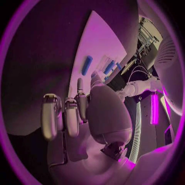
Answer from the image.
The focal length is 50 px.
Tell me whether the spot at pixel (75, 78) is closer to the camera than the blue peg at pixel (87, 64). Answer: No
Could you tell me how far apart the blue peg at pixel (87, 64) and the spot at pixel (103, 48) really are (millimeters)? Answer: They're about 66 millimeters apart.
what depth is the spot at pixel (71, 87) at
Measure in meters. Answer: I'd say 0.186 meters.
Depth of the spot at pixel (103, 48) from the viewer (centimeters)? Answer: 12.9 centimeters, roughly.
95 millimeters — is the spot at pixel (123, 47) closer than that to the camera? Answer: No
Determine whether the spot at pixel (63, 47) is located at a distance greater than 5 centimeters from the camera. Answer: Yes
